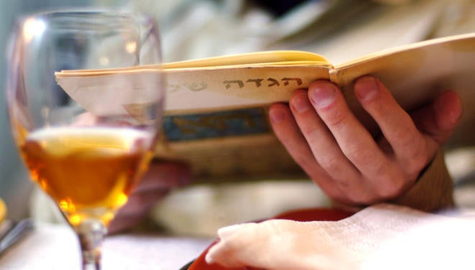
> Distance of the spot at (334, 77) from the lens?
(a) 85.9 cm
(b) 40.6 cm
b
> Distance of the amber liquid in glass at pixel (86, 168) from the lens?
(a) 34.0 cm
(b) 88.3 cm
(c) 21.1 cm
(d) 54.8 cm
a
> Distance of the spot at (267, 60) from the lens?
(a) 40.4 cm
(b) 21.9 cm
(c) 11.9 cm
a
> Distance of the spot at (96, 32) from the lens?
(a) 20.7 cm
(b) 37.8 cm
b
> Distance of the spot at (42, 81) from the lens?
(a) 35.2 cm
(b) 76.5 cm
a
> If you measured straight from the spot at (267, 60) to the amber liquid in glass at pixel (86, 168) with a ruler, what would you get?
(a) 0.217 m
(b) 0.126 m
b
